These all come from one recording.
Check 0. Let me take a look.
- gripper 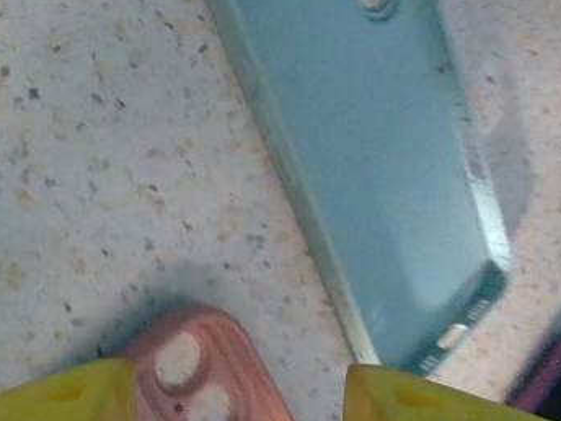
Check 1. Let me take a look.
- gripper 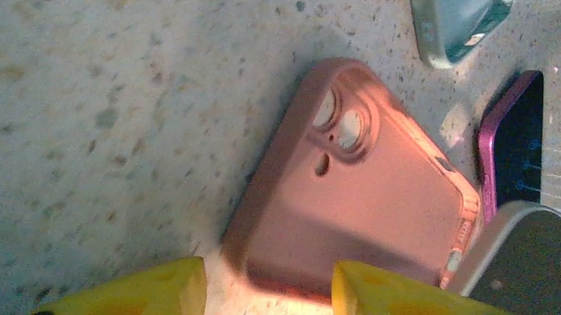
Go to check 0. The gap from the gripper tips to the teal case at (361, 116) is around 4.6 inches.
